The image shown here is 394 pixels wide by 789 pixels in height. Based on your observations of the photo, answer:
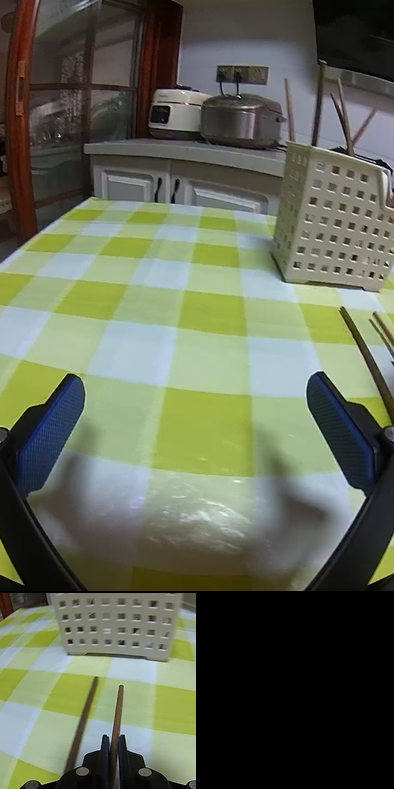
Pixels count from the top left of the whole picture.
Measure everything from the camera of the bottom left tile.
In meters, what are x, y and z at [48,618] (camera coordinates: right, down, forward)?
(-0.121, -0.173, 0.352)

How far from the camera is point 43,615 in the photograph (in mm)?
379

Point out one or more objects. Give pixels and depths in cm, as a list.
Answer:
- cream perforated utensil basket (112,605): 15.9 cm
- dark brown chopstick (117,711): 14.7 cm

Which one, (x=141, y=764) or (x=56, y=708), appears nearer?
(x=141, y=764)

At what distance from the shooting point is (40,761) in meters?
0.128

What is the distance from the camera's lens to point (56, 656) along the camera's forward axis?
0.232 meters

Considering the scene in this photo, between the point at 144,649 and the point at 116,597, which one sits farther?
the point at 144,649

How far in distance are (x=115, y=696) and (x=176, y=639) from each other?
0.526ft

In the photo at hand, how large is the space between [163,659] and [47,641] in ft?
0.634

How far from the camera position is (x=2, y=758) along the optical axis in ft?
0.430

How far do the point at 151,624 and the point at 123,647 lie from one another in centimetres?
4.6

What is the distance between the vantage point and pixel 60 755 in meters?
0.131

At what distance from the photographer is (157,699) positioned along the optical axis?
160 millimetres

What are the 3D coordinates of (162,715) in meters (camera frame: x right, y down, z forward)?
(0.061, 0.023, 0.146)

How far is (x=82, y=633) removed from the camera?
0.640 ft

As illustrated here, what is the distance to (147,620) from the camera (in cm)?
16.2

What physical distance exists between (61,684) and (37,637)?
0.509 feet

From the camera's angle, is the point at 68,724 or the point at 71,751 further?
the point at 68,724
